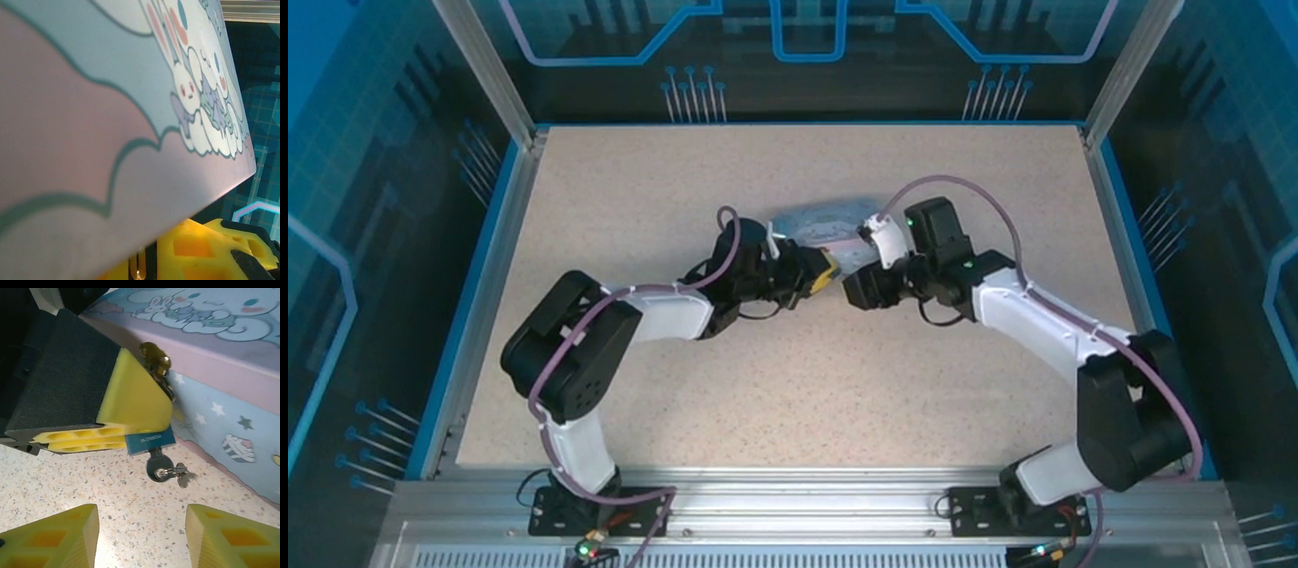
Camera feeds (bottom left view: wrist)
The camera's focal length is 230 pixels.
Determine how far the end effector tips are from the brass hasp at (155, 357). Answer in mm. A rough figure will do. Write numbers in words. seventy-five millimetres
